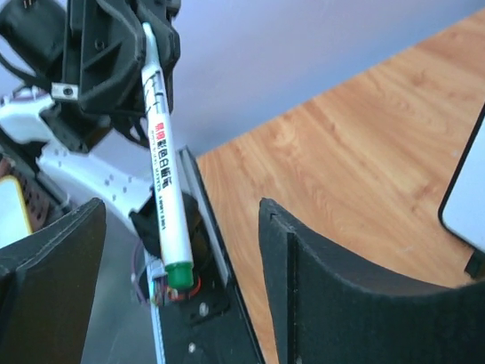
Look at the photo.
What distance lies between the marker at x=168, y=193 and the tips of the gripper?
~0.9 cm.
